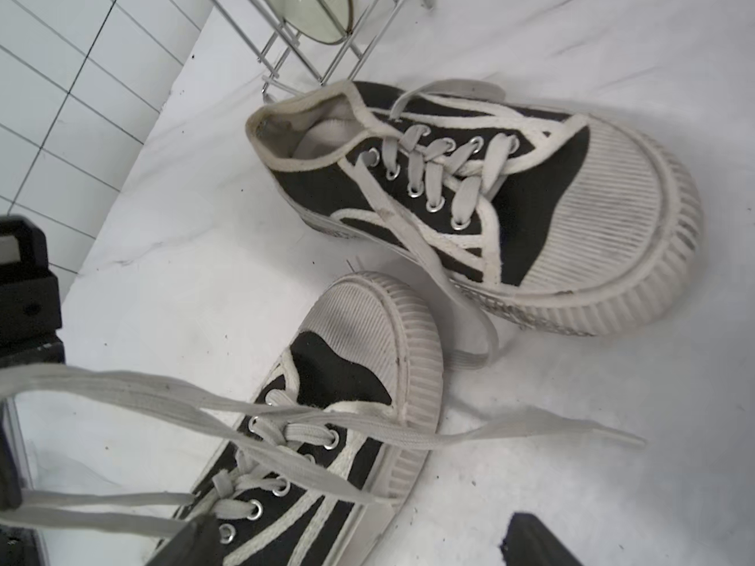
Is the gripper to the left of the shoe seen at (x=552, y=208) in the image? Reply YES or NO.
YES.
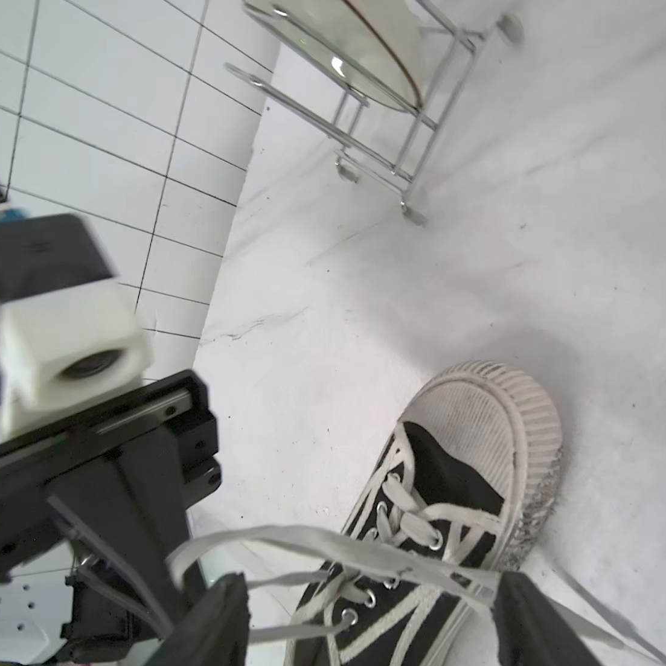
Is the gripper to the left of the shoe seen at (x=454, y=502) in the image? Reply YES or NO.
YES.
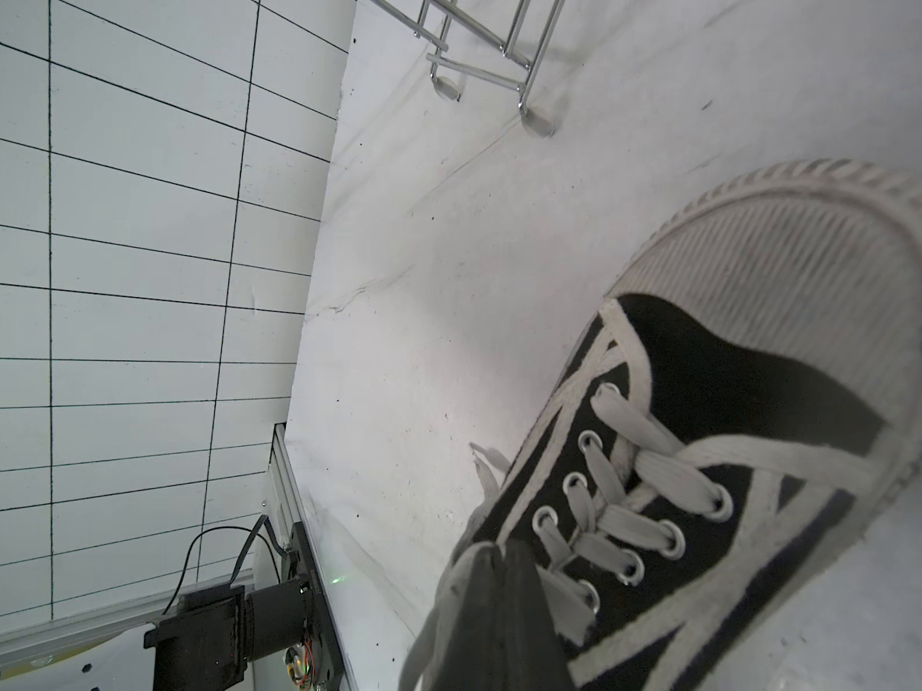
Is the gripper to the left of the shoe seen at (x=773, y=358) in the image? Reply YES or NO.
YES.
